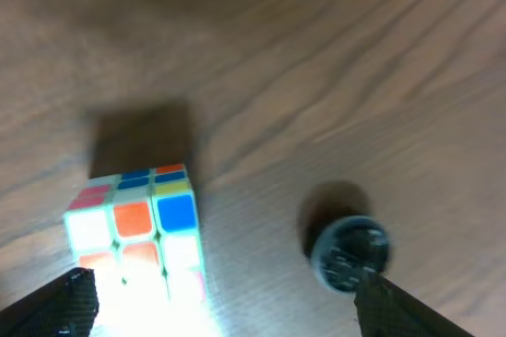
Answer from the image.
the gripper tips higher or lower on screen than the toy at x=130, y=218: lower
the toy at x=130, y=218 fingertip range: 2.9 inches
